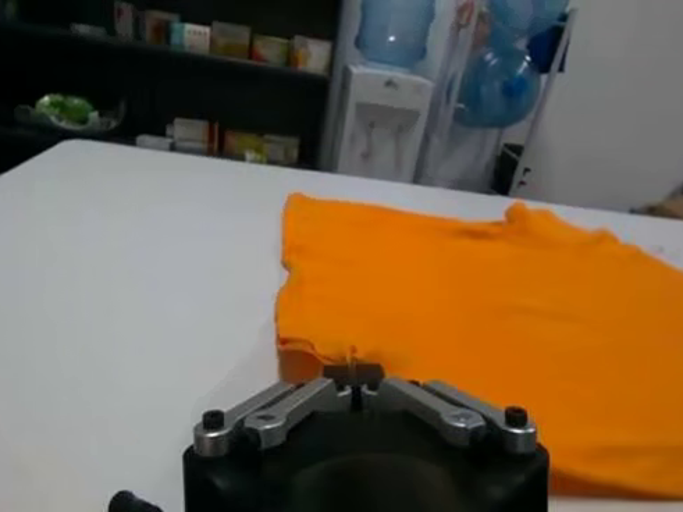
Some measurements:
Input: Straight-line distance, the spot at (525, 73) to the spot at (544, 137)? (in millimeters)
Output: 603 mm
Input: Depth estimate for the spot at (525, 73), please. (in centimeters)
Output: 161.2 cm
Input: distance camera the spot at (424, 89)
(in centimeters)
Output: 164.1 cm
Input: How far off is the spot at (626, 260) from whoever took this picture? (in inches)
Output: 24.4 in
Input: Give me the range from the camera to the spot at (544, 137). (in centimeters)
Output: 213.0 cm
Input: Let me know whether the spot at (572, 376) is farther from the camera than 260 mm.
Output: yes
